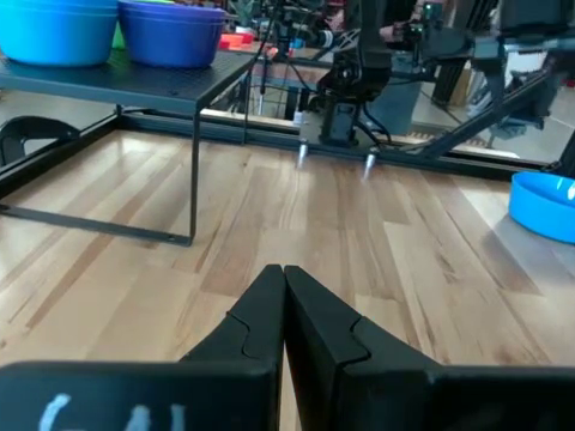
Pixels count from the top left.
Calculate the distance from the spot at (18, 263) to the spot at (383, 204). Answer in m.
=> ~0.403 m
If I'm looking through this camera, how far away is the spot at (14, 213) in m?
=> ~0.360 m
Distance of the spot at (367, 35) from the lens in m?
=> ~0.552 m
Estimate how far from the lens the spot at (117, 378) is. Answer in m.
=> ~0.032 m
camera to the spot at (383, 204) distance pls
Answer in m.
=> ~0.504 m
